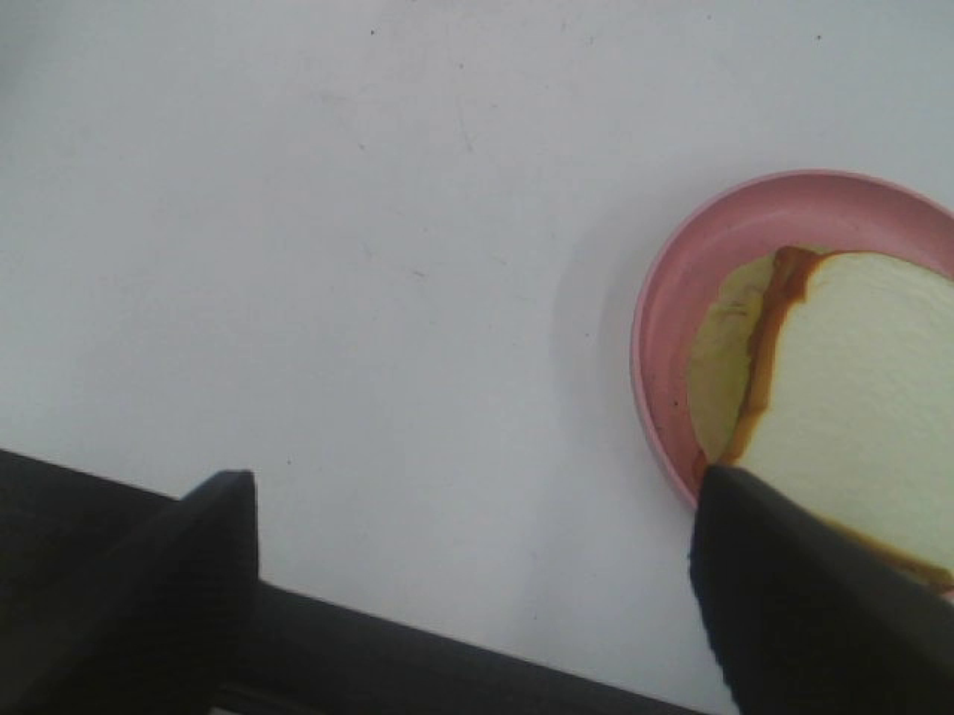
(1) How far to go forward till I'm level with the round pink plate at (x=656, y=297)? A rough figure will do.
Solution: 25cm
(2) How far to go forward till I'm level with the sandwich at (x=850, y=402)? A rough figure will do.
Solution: 19cm
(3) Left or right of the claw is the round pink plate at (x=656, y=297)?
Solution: right
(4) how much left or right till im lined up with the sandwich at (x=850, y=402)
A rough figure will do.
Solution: 17cm to the right
